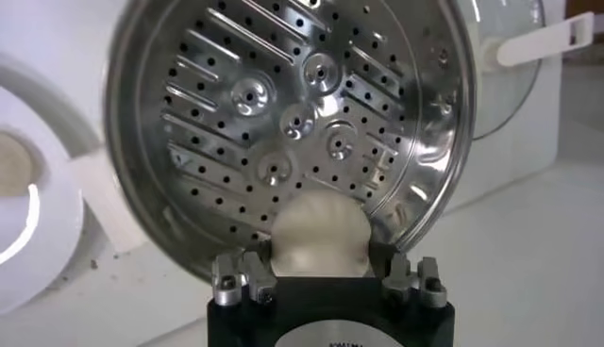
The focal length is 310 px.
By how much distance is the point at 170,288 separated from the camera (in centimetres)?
46.1

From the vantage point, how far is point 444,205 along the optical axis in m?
0.285

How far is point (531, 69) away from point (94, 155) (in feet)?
2.210

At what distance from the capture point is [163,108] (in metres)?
0.266

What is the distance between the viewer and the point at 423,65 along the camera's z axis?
313mm

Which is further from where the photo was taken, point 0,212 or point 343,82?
point 0,212

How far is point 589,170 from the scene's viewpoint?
597 mm

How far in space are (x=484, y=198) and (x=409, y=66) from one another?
1.317 ft

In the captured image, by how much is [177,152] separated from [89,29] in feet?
0.679

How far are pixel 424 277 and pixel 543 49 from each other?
1.505ft

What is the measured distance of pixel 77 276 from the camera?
0.418 metres

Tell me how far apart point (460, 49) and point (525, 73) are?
400 millimetres

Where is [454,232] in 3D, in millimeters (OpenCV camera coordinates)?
(259, 100, 535)

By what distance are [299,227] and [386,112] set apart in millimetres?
171

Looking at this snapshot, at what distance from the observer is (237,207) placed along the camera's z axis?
314mm

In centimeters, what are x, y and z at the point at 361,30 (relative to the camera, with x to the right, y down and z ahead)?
(5.4, -13.9, 29.7)

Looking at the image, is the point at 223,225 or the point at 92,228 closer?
the point at 223,225

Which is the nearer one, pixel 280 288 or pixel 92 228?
pixel 280 288

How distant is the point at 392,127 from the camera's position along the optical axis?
0.334 meters

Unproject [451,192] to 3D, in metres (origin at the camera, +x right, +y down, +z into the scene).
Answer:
(0.135, 0.017, 0.285)

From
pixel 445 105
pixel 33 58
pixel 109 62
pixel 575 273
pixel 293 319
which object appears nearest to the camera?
pixel 293 319

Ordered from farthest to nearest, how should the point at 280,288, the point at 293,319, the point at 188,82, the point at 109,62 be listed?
1. the point at 188,82
2. the point at 109,62
3. the point at 280,288
4. the point at 293,319

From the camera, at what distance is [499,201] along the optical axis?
1.909 ft
